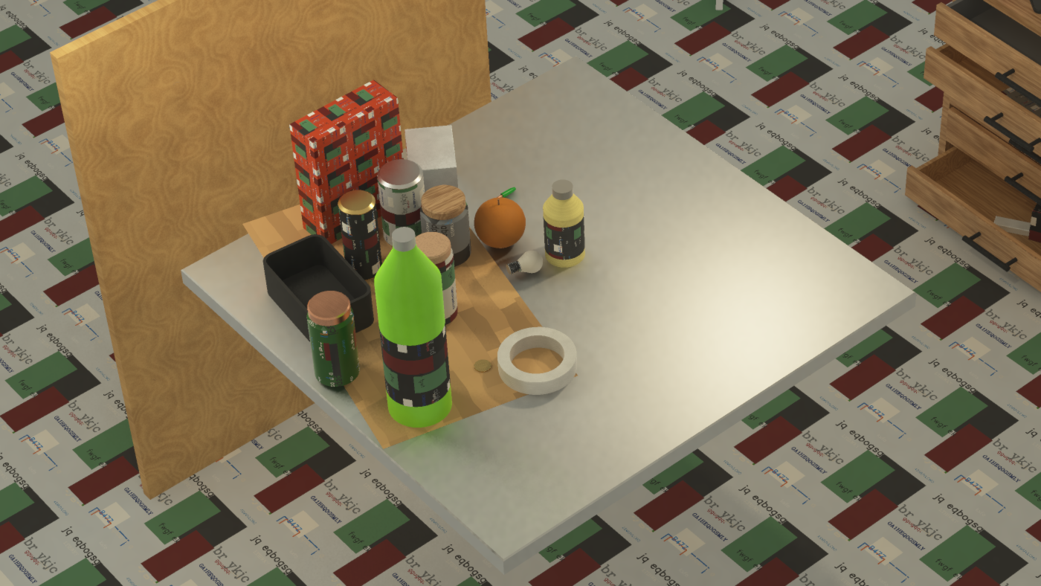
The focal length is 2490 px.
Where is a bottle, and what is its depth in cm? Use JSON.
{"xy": [413, 334], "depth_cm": 325.5}
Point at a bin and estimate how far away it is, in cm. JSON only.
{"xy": [313, 276], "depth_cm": 360.2}
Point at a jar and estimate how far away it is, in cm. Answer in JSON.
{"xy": [332, 338], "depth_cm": 336.8}
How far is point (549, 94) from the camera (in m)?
3.895
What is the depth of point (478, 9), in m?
4.136
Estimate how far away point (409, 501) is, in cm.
421.4
